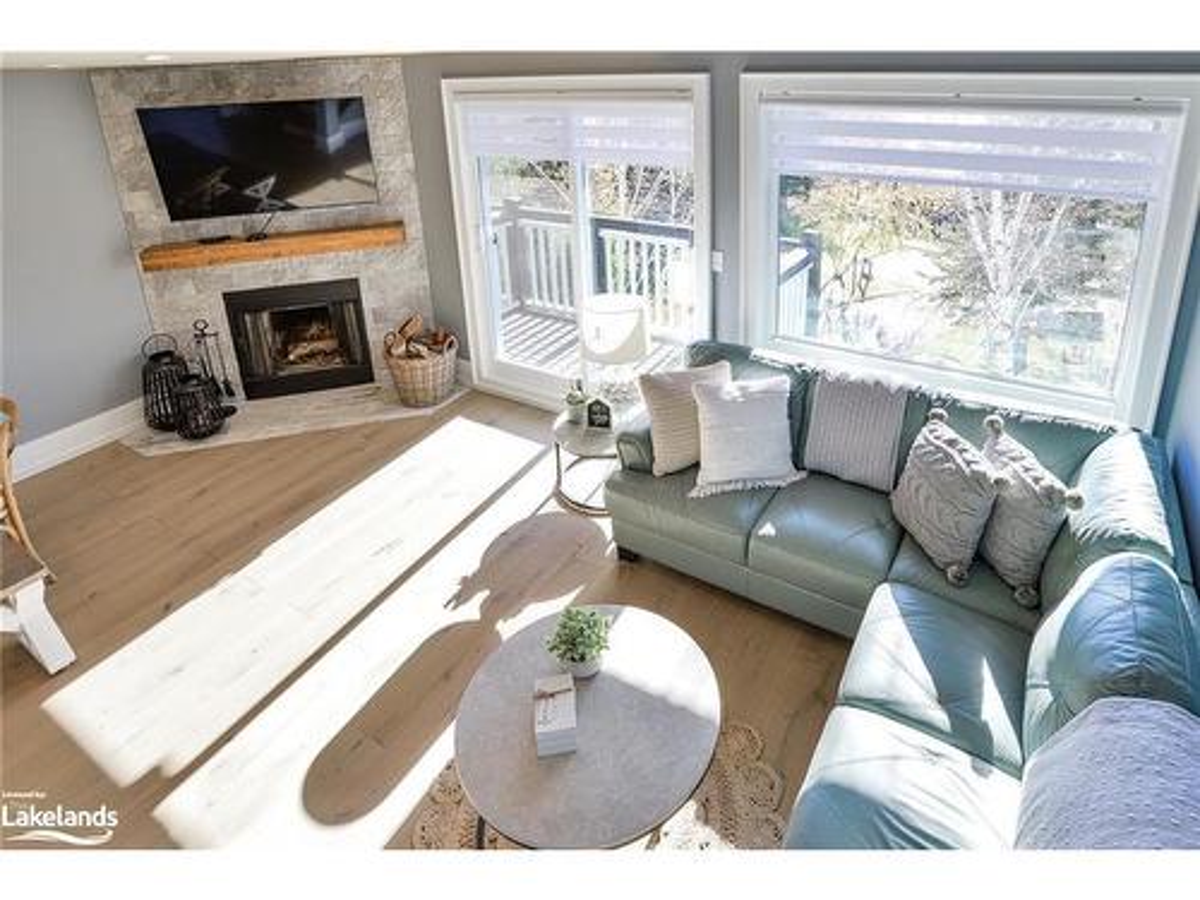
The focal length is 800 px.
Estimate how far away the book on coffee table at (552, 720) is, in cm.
226.4
